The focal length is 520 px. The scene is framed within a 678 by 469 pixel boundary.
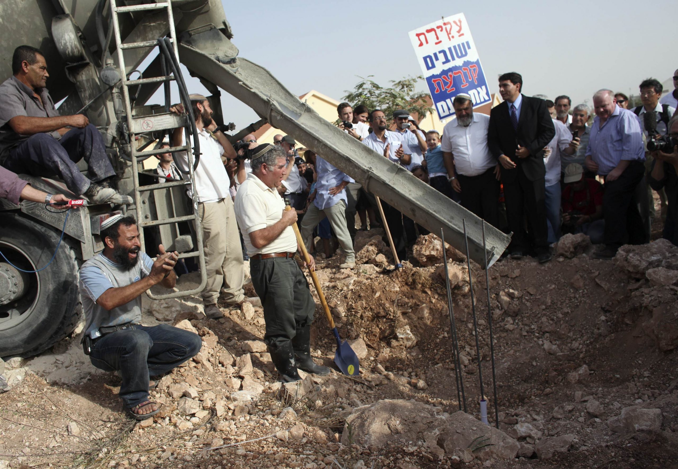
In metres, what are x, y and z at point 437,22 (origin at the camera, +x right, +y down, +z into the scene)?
(1.49, -3.22, 7.83)

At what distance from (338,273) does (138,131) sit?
3013mm

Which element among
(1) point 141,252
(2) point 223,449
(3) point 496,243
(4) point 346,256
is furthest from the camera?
(4) point 346,256

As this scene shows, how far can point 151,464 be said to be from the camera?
3270 millimetres

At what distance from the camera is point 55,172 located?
4.20 metres

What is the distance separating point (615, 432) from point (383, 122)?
14.9 feet

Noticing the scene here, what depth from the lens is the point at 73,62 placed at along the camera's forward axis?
4.73 m

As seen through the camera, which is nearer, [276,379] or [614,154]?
[276,379]

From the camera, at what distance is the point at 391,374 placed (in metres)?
4.92

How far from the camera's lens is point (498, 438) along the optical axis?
10.5 feet

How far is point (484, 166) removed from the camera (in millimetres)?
5867

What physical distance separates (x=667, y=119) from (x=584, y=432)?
3.64 m

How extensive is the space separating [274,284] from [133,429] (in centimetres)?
145

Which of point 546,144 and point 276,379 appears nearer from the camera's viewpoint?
point 276,379

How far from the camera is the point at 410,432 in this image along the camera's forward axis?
3375 millimetres

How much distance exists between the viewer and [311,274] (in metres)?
4.69

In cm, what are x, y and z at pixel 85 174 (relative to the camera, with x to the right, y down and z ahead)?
(-232, -55, 471)

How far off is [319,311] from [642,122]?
14.6 ft

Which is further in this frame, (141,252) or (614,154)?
(614,154)

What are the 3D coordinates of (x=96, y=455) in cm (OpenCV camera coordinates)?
(-160, 146, 341)

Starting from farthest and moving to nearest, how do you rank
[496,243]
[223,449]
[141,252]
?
1. [496,243]
2. [141,252]
3. [223,449]

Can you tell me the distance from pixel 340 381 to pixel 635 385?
7.65 ft

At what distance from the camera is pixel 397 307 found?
5562mm
